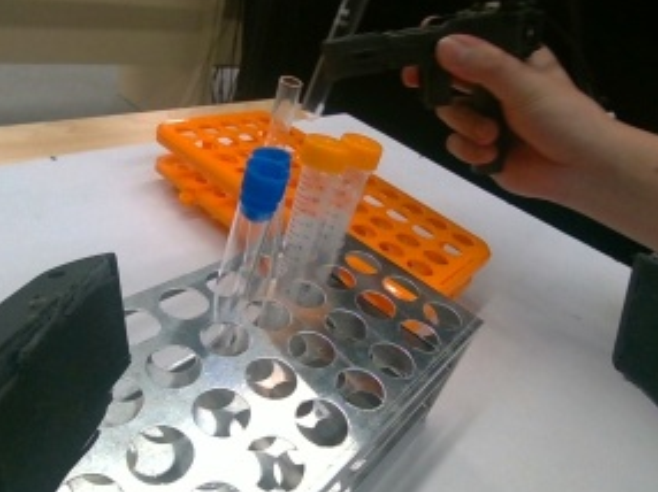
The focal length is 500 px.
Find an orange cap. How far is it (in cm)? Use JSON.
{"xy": [323, 150], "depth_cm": 21.3}
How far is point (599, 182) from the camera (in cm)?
32.5
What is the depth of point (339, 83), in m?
1.442
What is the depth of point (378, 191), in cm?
38.8
